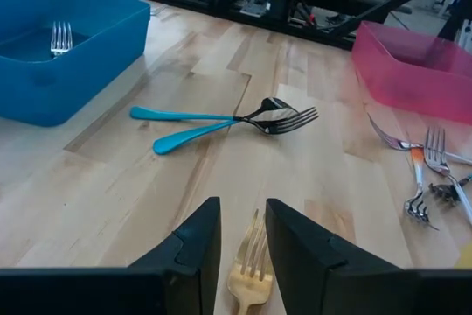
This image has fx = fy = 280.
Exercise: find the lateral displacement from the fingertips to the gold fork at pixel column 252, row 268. 1.3 cm to the right
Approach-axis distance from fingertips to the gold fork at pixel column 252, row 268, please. Approx. 6.0 cm
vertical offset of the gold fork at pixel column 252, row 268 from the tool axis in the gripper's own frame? 7.9 cm down
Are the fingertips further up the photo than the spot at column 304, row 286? Yes
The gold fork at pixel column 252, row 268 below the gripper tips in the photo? Yes
